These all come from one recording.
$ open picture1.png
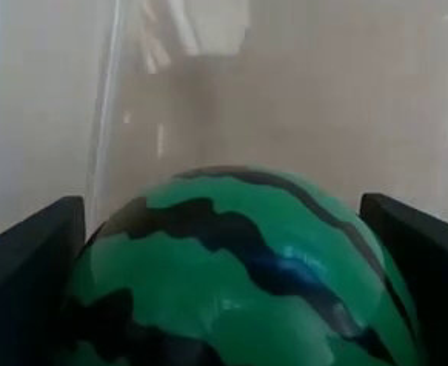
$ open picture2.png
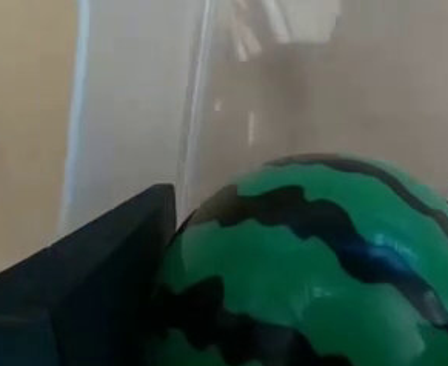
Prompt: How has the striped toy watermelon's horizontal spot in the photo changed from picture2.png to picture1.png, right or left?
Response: left

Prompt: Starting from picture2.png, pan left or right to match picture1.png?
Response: right

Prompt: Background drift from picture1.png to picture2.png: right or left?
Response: right

